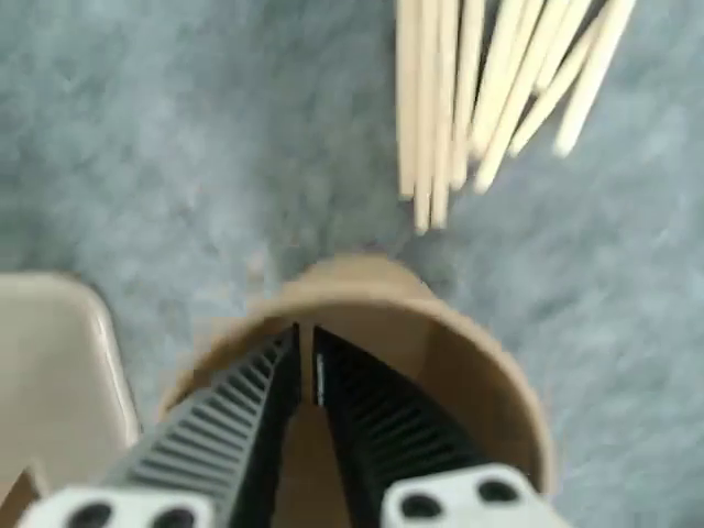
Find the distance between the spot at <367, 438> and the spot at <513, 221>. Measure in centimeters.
roughly 8.7 centimeters

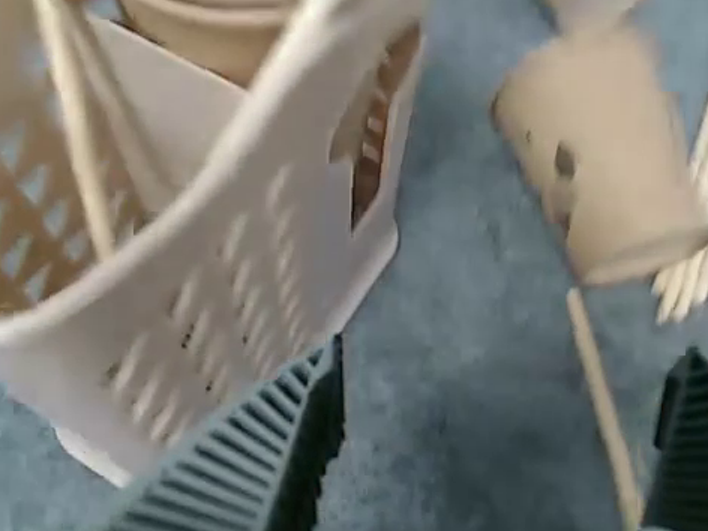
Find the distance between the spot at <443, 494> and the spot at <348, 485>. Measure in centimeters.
roughly 3.1 centimeters

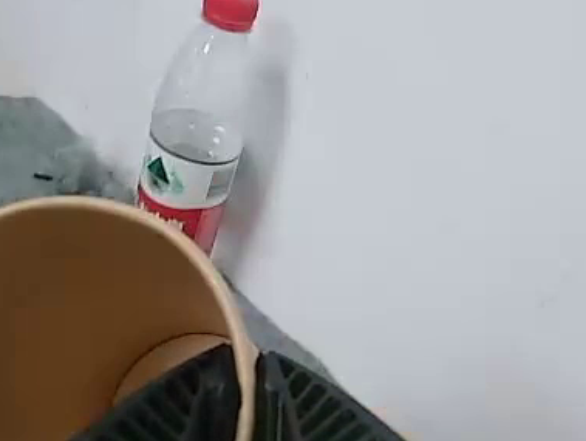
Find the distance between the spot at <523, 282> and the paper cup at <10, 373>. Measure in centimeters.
roughly 32.4 centimeters

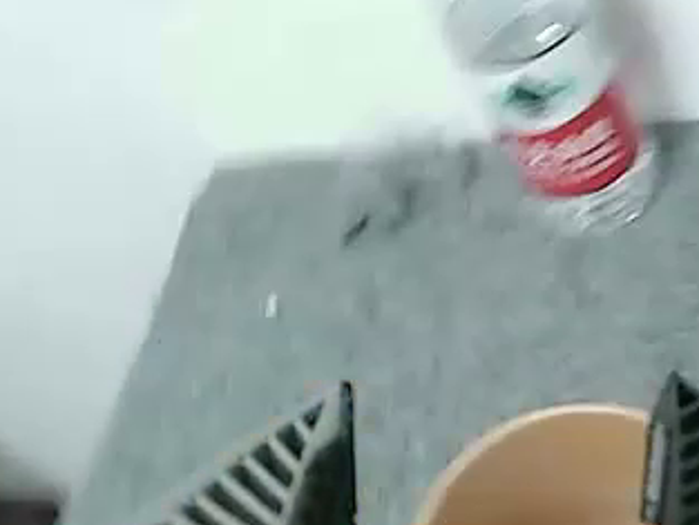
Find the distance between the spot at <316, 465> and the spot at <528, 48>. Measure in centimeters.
roughly 32.2 centimeters

